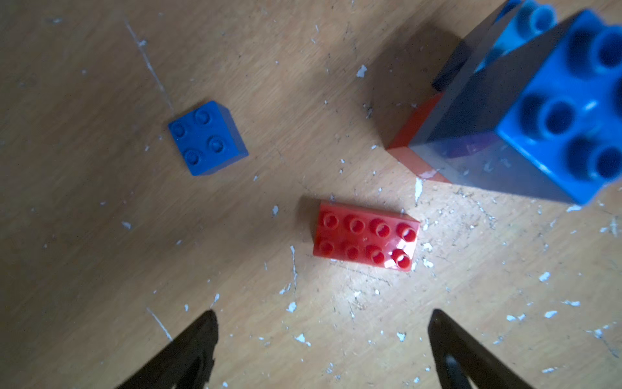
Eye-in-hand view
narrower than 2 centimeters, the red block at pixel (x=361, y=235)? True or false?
false
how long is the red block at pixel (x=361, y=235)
I'd guess 6.1 centimeters.
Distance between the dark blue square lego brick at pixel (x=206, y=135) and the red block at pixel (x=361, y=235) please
The distance is about 10.8 centimeters.
